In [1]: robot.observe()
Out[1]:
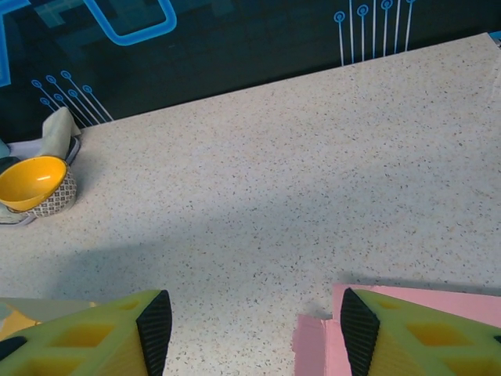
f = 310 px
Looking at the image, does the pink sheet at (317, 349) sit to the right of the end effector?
yes

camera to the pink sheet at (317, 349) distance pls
The pink sheet at (317, 349) lies at roughly 0.313 m from the camera.

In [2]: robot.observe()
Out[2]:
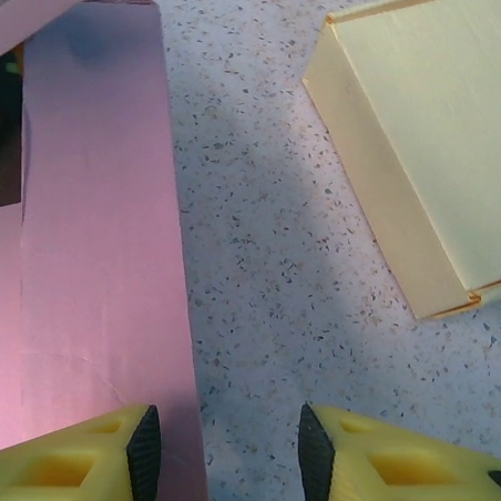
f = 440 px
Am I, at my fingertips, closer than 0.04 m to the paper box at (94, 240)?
no

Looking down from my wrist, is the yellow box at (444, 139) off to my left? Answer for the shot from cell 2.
no

